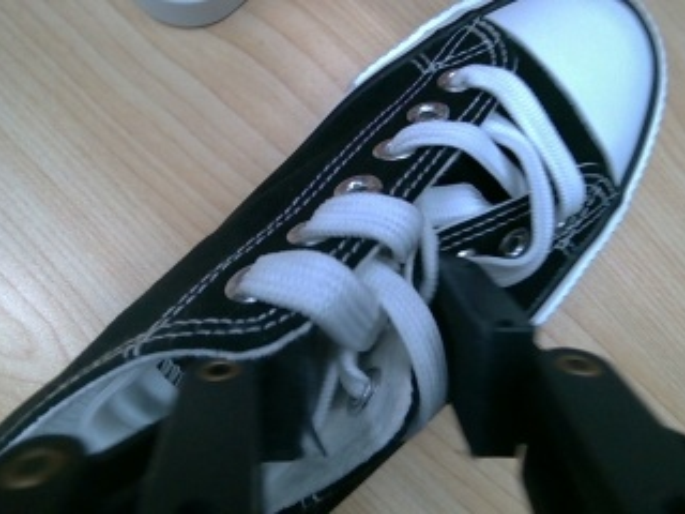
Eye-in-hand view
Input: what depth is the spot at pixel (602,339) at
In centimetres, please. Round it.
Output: 17 centimetres
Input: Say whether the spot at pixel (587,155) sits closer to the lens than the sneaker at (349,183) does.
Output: no
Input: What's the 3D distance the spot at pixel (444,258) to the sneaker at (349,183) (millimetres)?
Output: 24 millimetres
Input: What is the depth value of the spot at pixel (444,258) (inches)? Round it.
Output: 4 inches
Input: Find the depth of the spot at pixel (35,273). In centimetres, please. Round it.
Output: 14 centimetres
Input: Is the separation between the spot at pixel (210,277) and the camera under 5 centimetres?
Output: no
